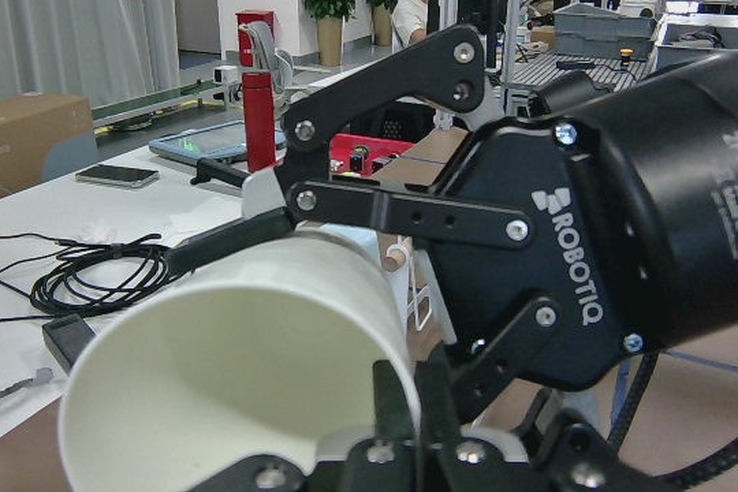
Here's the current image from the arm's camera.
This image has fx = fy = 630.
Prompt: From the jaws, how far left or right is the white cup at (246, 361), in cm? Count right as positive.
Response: -5.3

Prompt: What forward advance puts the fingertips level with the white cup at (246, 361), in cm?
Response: 4.6

